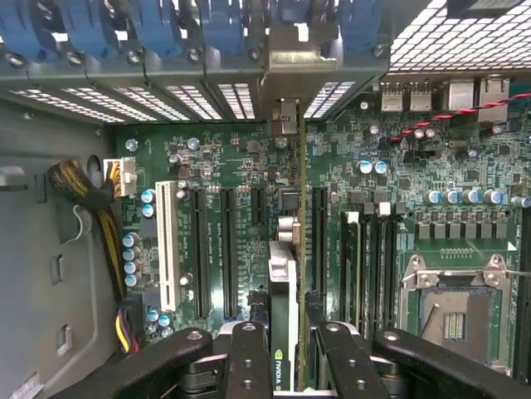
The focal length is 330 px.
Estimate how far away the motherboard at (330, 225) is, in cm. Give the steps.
Actual span ≈ 27.5 cm
Edge pixels: (122, 211), (521, 238)
Span in pixels = sqrt((521 - 122)^2 + (238 - 211)^2) = 400 px
Distance = focal length * actual span / span in pixels = 330 * 27.5 / 400 = 22.7 cm
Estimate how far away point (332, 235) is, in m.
0.22
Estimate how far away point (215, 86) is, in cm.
12.7
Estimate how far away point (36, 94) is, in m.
0.13
